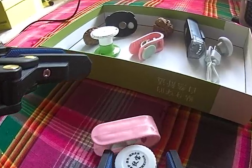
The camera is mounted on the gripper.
Q: How long do you think the pink clip at <124, 133> is? Measure in inches. Return JSON.
A: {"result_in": 1.9}
Q: How far away from the viewer does the white round cap at <135, 166> sit? Measure in inches. Return JSON.
A: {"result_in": 4.3}
Q: What's the distance from my viewpoint to the pink clip at <124, 133>? Measure in inches. Return JSON.
A: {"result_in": 4.7}
